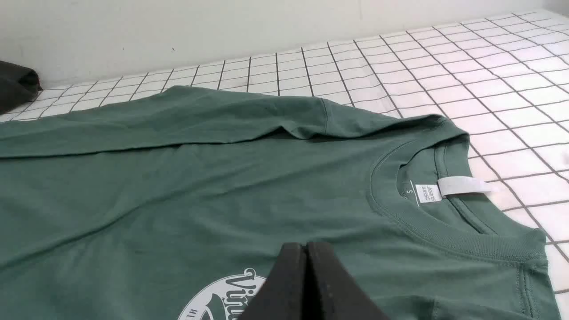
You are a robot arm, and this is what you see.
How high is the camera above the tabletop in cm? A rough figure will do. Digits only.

23

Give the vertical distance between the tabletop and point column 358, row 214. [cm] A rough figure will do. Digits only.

0

